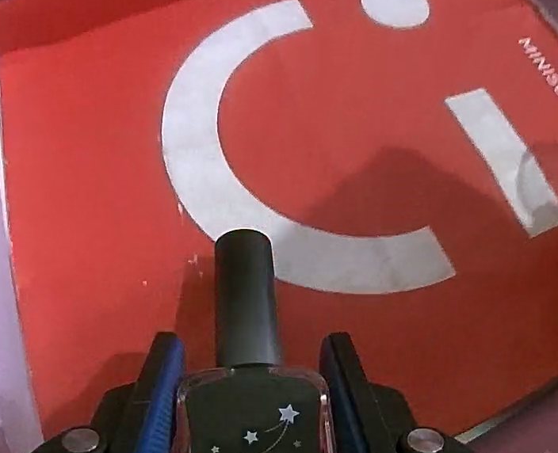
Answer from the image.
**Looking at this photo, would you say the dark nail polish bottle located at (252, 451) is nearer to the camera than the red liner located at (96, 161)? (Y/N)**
Y

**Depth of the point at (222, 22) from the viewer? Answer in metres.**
0.195 metres

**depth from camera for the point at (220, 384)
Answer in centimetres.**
10.6 centimetres

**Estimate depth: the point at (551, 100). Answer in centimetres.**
18.5 centimetres

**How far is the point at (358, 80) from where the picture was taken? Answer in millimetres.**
186 millimetres

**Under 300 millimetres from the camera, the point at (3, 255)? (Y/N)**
Y

